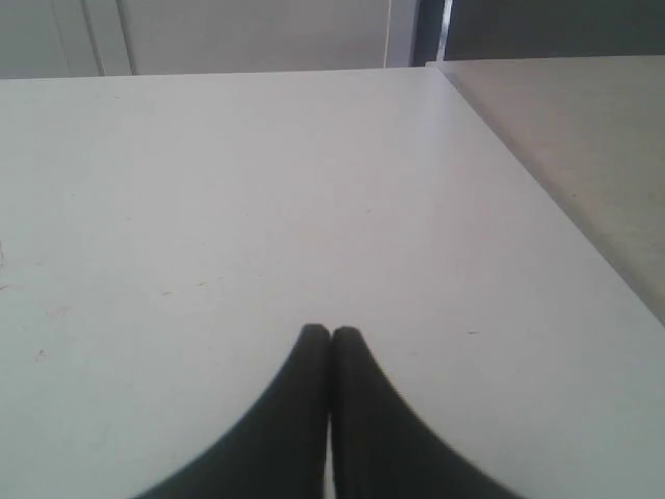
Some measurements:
I need to know: is the point at <52, 463> nearer the camera than the point at <659, 244> is? Write 1 for yes and 0 for no.
1
I need to know: is the point at <303, 88> nearer the camera than the point at <99, 176> is? Write 1 for yes and 0 for no.
0
I need to know: is the point at <344, 87> nearer the camera than the point at <477, 307> is? Write 1 for yes and 0 for no.
0
So how far is the point at <374, 409> from the point at <52, 463>? Use meters.
Around 0.164 m.
distance camera the point at <374, 409>
Use meters.
Around 0.081 m.
